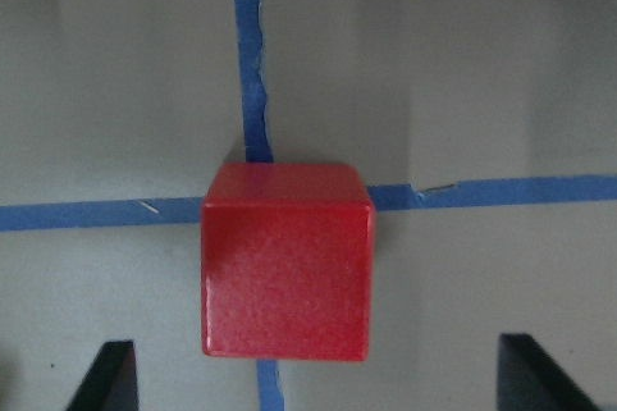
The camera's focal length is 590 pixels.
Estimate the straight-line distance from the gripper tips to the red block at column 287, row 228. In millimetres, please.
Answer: 34 mm
